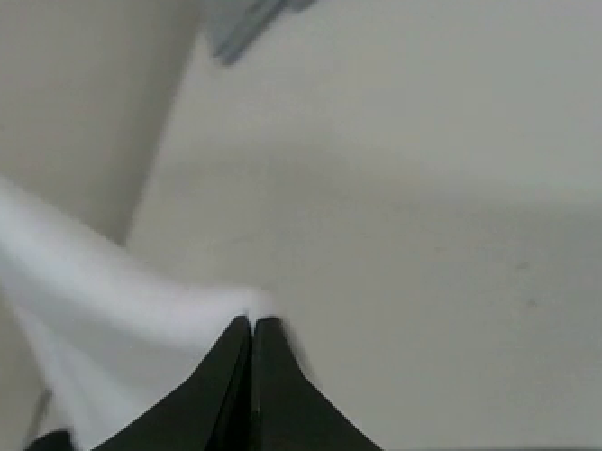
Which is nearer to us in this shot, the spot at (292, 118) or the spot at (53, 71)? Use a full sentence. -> Between the spot at (53, 71) and the spot at (292, 118), the nearer to the camera turns out to be the spot at (292, 118).
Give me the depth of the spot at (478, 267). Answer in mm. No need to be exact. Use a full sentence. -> The spot at (478, 267) has a depth from the camera of 491 millimeters.
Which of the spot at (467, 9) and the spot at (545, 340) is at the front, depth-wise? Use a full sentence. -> In the comparison between the spot at (467, 9) and the spot at (545, 340), the closer to the camera is the spot at (545, 340).
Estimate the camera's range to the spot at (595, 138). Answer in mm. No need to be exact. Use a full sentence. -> The picture puts the spot at (595, 138) at a depth of 464 millimeters.
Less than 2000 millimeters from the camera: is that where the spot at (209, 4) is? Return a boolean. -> True
